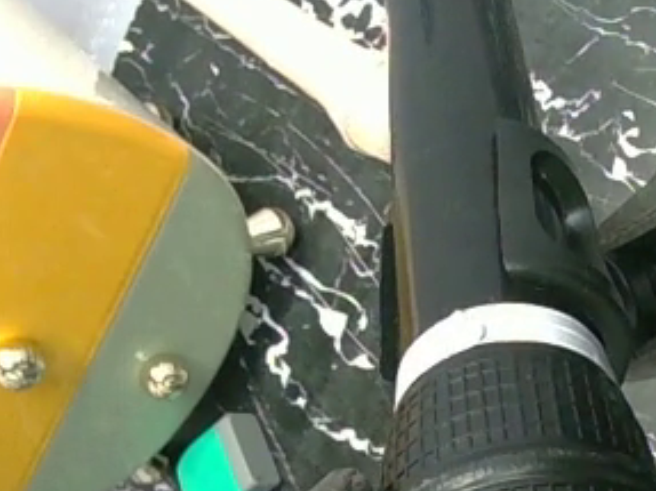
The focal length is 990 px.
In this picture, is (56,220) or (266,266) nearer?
(56,220)

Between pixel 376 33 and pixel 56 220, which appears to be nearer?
pixel 56 220

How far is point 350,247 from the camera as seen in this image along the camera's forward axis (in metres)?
0.522

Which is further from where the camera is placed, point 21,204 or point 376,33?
point 376,33

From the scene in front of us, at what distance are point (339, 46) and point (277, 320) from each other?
0.482 feet

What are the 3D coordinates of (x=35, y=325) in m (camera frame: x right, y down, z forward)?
(-0.122, 0.036, 0.458)

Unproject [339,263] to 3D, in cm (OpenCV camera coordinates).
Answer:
(0.8, 1.0, 52.6)

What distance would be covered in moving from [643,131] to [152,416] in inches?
11.23

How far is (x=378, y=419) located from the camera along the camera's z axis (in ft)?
1.612

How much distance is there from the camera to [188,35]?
0.636m

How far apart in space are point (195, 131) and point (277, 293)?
12.3 cm

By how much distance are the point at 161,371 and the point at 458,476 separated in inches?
15.68

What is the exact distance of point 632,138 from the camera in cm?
42.3

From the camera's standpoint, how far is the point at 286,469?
0.527 metres

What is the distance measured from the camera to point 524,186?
175 millimetres

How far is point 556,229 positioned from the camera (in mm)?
171

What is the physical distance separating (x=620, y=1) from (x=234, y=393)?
0.950ft

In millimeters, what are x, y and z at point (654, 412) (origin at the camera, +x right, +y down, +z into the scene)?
(135, 68, 392)

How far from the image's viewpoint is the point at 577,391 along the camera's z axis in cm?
13.7

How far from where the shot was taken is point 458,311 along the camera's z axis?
0.156 m

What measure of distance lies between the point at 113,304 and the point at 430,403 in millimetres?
354
